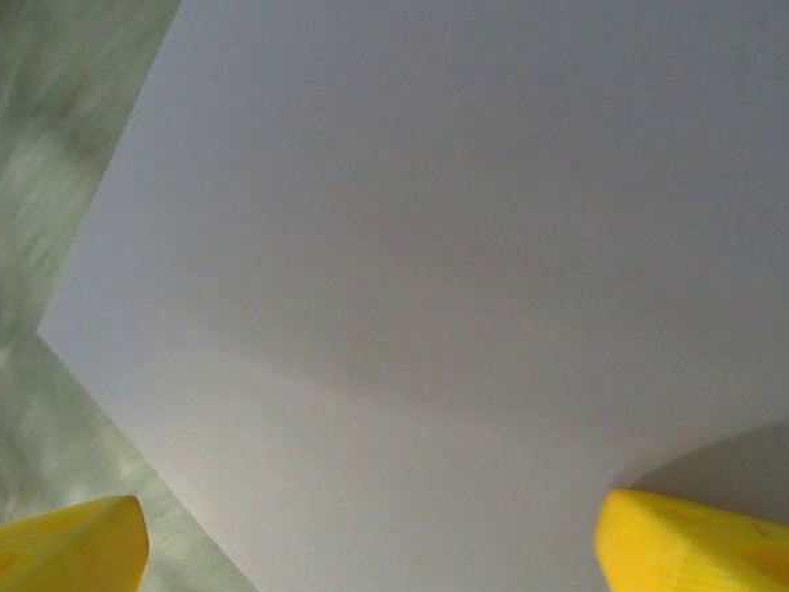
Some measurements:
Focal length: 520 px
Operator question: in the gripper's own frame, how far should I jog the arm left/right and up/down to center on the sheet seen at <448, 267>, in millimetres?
13 mm to the right, 40 mm up.
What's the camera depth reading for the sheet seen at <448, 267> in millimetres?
Roughly 94 mm.
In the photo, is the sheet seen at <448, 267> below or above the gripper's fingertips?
Above.
